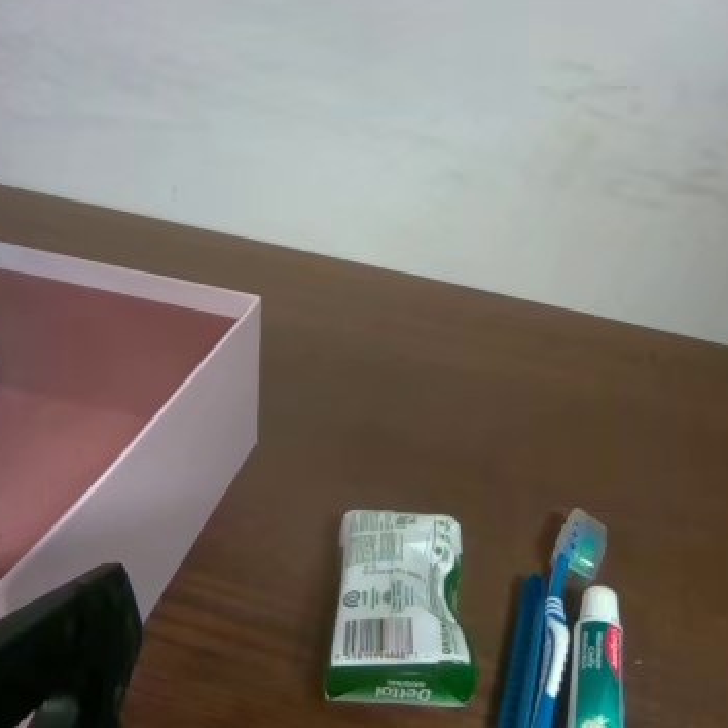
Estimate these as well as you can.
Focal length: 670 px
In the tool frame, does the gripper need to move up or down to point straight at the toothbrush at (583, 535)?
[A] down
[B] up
A
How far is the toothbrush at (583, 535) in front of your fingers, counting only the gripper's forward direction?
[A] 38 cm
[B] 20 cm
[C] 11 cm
B
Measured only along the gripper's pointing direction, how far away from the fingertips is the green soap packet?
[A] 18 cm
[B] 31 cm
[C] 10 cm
C
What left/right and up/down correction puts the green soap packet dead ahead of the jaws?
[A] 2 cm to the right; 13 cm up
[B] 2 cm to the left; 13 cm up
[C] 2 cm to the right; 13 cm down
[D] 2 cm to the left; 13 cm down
D
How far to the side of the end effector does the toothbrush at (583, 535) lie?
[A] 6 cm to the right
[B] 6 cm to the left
A
